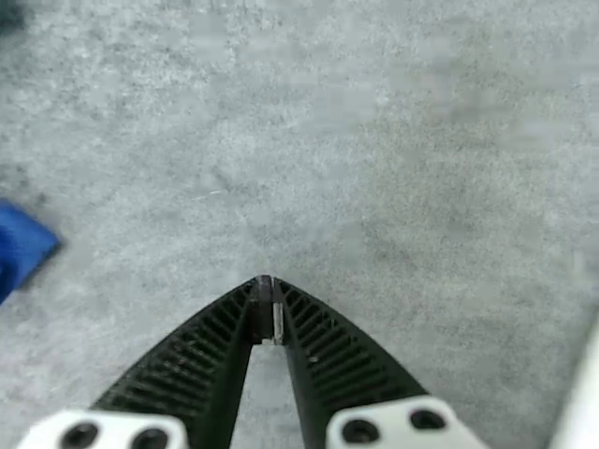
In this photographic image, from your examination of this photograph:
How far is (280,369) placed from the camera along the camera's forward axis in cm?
14.6

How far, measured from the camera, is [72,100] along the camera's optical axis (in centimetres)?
14.4

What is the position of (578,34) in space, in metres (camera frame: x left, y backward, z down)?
(-0.112, -0.163, -0.071)

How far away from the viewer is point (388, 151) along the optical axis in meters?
0.154

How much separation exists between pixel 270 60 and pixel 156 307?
0.094m

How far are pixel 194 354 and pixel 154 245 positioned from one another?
0.197ft

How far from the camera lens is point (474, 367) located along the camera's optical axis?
0.501 ft

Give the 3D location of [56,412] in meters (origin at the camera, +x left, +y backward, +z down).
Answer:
(0.076, -0.139, 0.063)

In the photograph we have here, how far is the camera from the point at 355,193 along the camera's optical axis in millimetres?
152

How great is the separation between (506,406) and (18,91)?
20.1 cm

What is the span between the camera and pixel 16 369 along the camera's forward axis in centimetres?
13.9

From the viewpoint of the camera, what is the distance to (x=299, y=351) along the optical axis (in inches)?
3.83

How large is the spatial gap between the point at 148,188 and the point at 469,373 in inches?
5.13

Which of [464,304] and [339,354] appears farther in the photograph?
[464,304]

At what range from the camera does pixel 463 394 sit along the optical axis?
5.98 inches

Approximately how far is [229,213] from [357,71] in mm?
69

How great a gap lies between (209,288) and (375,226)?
0.062 meters

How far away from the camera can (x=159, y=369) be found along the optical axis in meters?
0.090

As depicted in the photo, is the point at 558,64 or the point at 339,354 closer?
the point at 339,354

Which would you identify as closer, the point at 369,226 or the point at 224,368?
the point at 224,368

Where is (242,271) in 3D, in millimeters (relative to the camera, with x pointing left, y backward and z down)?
(16, -147, 18)
